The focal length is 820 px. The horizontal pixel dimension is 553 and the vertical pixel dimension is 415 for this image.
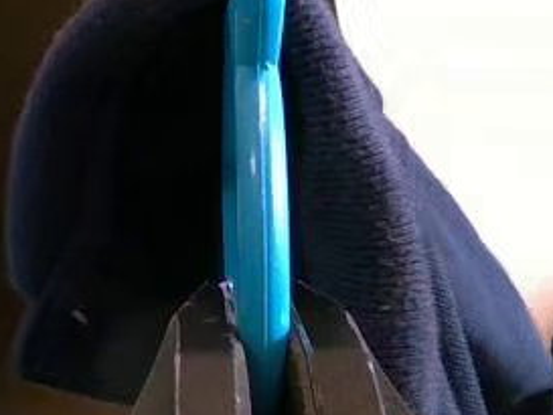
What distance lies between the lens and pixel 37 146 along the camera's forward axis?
0.461 ft

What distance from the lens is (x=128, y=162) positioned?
142 mm

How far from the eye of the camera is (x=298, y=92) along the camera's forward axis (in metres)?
0.114

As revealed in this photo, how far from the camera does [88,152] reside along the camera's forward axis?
0.460 feet

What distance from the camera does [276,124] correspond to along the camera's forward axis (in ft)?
0.308

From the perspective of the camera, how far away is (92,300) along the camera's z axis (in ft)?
0.504

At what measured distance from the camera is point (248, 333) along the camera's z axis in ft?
0.287

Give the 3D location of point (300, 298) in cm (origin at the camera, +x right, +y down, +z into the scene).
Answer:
(0.3, 1.0, 9.4)

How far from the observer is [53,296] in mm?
154

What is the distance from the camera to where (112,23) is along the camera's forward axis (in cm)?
12.6
